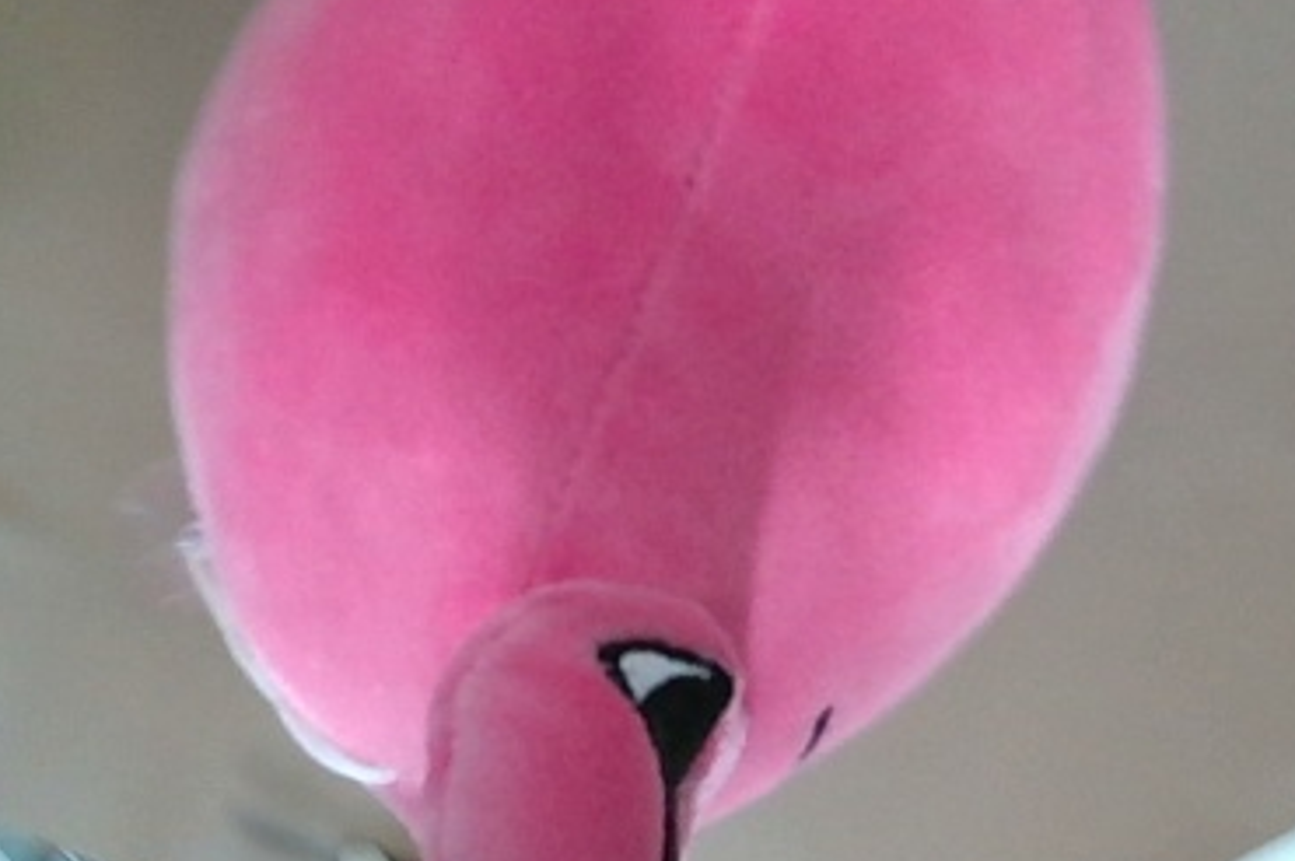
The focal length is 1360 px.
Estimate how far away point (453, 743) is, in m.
0.138
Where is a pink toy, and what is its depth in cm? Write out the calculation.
Location: (666, 211)
Edge pixels: (191, 154), (948, 653)
Apparent span = sqrt((948 - 191)^2 + (653 - 154)^2) = 907 px
Real span: about 13.0 cm
Distance from the camera = focal length * real span / apparent span = 1360 * 13.0 / 907 = 19.5 cm
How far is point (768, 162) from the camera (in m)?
0.182
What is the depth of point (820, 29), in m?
0.186
